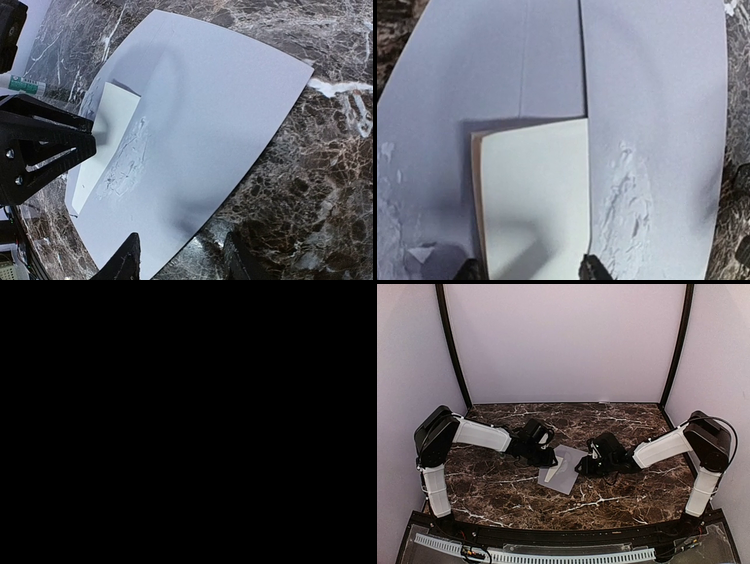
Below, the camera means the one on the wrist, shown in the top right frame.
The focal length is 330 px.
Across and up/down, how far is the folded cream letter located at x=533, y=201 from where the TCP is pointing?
0.0 cm to the right / 1.6 cm up
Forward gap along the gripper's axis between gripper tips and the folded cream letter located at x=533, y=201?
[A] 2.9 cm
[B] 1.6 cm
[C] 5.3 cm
B
